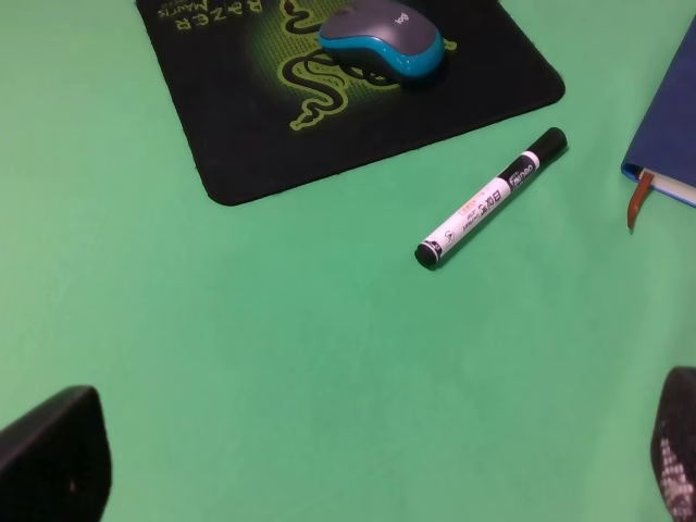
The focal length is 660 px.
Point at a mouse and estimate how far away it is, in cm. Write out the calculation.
Pixel: (385, 38)
Edges: (329, 19), (443, 57)
Size in the image = sqrt((443 - 329)**2 + (57 - 19)**2) = 120 px
Real size ~ 9.2 cm
Distance = focal length * real size / size in the image = 660 * 9.2 / 120 = 50.6 cm
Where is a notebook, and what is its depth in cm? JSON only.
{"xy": [660, 152], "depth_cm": 45.0}
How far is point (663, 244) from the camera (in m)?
0.43
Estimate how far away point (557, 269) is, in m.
0.42
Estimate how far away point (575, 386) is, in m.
0.38
